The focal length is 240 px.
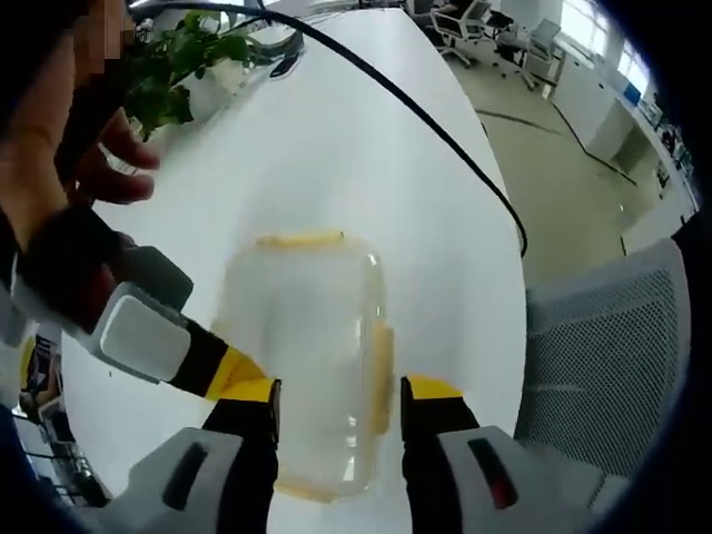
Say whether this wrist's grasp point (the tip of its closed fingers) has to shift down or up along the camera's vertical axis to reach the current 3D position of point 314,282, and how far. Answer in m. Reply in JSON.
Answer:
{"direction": "up", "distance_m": 0.039}

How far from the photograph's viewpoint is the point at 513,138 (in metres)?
1.115

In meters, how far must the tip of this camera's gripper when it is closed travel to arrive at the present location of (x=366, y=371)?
0.074

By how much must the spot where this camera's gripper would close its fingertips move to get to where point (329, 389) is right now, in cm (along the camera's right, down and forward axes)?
(-1.7, 5.4, 6.2)

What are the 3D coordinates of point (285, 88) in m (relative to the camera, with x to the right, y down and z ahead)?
(-0.134, -0.366, 0.357)

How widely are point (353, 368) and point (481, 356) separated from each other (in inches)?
4.48

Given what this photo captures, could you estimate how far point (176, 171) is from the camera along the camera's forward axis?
33.3cm

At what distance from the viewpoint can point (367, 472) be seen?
0.510 feet

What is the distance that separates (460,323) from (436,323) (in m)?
0.022

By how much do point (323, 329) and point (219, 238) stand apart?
0.173 metres

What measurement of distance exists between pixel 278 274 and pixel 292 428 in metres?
0.153

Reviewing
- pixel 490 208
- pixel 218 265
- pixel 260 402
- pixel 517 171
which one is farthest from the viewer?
pixel 517 171

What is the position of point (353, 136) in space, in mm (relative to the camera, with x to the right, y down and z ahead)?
(2, -175, 274)

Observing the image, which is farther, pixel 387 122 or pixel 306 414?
pixel 387 122

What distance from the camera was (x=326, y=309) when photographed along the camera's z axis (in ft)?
0.688

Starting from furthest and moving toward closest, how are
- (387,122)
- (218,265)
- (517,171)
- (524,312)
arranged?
1. (517,171)
2. (387,122)
3. (218,265)
4. (524,312)

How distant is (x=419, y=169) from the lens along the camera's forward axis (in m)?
0.242

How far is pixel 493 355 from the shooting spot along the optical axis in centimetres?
17.2

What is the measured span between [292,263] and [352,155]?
0.489ft

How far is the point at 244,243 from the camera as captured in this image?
24.7 cm

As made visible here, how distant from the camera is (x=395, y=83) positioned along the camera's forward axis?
0.310 m

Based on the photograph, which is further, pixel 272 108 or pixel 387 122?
pixel 272 108

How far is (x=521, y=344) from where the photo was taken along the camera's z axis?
0.557ft

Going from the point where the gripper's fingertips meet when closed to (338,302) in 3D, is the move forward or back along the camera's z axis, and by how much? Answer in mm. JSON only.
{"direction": "forward", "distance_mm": 86}

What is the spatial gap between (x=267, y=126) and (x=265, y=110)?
63mm

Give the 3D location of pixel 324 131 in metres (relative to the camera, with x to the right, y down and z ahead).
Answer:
(-0.038, -0.192, 0.286)

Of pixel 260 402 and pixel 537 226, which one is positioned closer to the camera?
pixel 260 402
